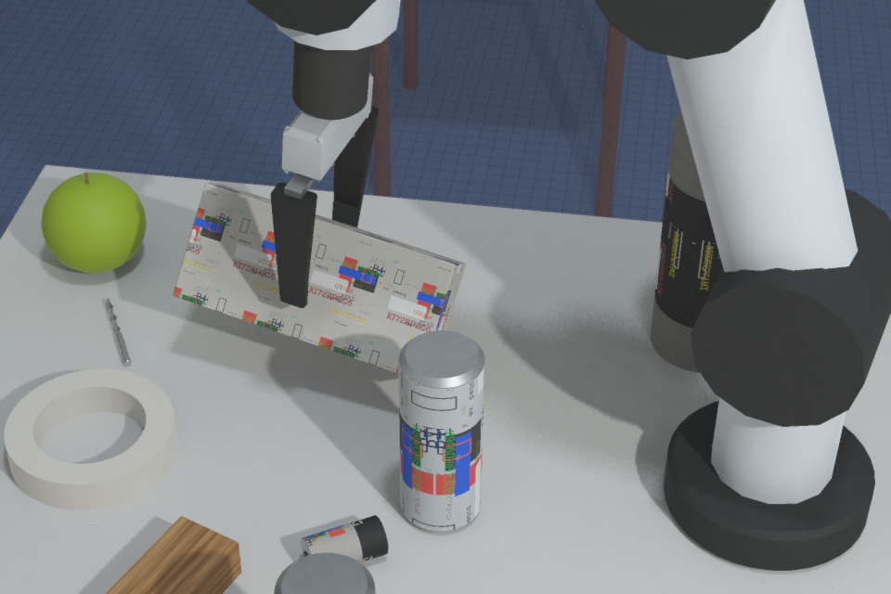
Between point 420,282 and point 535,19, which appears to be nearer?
point 420,282

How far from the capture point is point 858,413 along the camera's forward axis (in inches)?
45.32

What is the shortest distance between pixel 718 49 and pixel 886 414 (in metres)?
0.414

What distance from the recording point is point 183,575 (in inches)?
39.09

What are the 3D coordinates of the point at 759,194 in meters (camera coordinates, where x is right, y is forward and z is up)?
(0.174, 0.901, 0.057)

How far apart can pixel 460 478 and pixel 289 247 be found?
0.187 m

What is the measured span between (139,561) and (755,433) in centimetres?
38.8

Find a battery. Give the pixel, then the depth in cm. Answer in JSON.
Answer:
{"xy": [350, 540], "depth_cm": 102.1}

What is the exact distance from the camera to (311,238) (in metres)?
1.053

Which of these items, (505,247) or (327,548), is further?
(505,247)

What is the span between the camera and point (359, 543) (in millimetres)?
1022

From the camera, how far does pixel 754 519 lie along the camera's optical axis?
102.3 centimetres

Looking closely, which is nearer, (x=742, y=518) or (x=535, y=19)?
(x=742, y=518)

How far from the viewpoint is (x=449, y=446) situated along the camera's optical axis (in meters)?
1.007

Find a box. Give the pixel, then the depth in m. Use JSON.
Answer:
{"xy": [344, 284], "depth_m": 1.121}

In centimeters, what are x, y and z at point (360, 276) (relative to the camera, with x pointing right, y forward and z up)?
(-5.8, 111.8, 1.4)

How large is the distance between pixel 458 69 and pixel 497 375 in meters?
2.036

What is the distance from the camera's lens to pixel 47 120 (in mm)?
3002

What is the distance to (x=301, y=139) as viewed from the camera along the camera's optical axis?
1.011 m
